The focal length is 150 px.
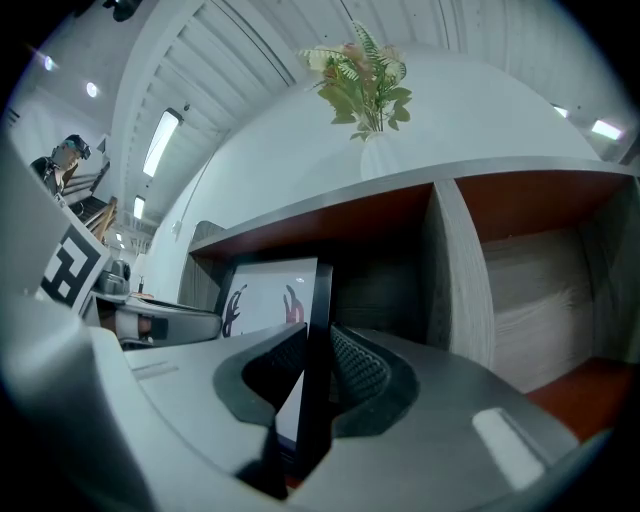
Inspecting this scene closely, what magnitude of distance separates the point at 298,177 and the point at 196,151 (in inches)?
82.91

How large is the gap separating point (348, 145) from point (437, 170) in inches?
11.60

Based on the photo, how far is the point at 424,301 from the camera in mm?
132

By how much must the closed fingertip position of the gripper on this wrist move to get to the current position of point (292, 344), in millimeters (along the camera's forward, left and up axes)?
(-21, 11, -4)

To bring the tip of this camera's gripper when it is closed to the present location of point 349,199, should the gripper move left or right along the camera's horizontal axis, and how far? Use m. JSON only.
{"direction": "right", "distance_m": 0.023}

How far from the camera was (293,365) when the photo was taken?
0.284 ft

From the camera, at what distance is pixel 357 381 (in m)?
0.072

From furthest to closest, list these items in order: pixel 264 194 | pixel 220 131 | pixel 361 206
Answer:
pixel 220 131 > pixel 264 194 > pixel 361 206

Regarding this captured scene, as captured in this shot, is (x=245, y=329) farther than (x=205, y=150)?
No

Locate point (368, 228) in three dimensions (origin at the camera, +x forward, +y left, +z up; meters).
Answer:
(0.114, -0.037, 0.019)

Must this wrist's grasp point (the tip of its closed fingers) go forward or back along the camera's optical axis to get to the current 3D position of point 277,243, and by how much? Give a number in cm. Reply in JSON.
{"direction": "forward", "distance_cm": 4.0}

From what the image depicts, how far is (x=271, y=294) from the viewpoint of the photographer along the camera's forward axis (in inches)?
5.36

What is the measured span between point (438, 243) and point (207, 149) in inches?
90.14

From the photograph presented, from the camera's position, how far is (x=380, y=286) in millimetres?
179

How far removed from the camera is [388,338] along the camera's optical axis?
78 millimetres

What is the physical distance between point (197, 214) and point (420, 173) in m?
0.962

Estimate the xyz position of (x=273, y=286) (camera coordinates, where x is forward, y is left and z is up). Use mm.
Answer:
(138, 45, -32)

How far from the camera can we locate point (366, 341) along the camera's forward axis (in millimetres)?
77

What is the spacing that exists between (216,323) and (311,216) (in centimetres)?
14.9

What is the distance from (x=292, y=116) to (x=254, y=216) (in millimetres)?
521

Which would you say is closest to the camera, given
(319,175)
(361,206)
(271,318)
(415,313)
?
(361,206)

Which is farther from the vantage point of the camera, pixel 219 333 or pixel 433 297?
pixel 219 333

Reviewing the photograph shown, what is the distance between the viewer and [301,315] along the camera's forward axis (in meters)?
0.119

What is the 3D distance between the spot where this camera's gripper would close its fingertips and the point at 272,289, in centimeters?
5.3

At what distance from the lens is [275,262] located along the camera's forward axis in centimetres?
14.8

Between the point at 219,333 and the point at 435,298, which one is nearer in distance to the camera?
the point at 435,298

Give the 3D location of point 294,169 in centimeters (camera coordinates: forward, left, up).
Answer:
(34.9, 6.7, 21.0)
